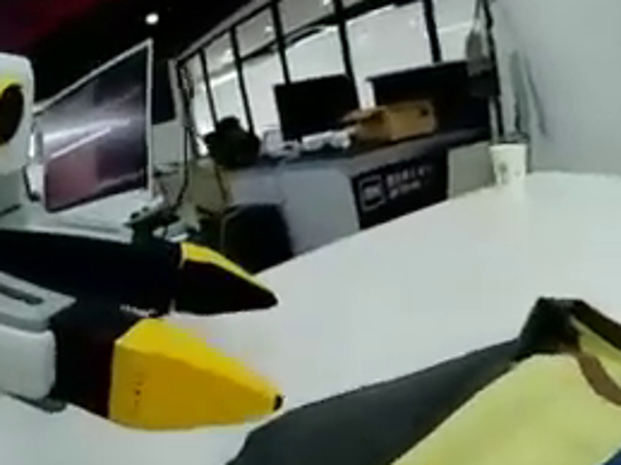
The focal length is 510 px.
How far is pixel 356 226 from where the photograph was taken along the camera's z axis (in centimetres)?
229.6

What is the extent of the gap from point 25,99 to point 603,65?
2.545 meters

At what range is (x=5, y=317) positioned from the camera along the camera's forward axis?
120 mm

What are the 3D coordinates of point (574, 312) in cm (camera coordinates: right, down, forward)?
(18.5, 5.1, 32.0)

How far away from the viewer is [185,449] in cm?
33.1

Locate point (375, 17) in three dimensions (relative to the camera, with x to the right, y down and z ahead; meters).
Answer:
(0.483, -1.870, 4.077)

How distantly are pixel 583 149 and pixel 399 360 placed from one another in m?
2.351

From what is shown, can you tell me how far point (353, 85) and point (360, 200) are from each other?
1162mm

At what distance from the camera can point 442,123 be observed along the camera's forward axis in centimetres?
253.0

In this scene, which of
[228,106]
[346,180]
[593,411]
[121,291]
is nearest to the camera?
[121,291]

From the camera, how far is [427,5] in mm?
3630

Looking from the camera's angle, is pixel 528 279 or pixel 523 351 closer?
pixel 523 351

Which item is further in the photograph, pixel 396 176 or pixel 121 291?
pixel 396 176

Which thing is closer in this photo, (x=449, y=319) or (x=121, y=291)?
(x=121, y=291)

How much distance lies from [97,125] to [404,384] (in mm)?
679

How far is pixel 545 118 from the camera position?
2388mm

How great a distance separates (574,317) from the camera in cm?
31.9

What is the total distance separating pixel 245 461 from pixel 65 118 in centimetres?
77.9

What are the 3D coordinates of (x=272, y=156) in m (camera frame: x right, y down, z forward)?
(-0.228, -0.444, 2.942)

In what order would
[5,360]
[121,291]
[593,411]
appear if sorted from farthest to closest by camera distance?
[593,411], [121,291], [5,360]

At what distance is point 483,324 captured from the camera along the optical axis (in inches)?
16.03

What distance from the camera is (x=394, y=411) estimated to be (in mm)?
305

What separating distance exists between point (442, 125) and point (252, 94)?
11.529ft
